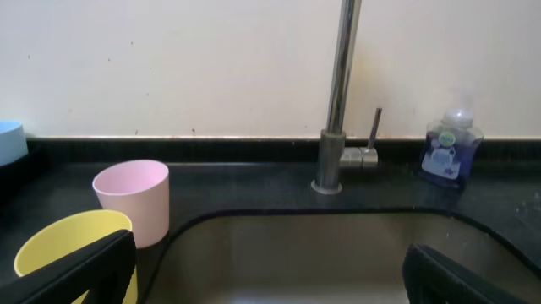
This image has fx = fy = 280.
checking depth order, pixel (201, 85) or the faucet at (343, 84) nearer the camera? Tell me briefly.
The faucet at (343, 84) is in front.
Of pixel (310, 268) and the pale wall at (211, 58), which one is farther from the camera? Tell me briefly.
The pale wall at (211, 58) is further away.
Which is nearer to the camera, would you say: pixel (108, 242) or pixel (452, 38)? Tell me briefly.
pixel (108, 242)
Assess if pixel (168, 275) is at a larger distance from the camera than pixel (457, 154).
No.
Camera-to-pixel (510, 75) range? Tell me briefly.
The camera is 475mm from pixel (510, 75).
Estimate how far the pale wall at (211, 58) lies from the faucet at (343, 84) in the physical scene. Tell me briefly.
Close to 211mm.
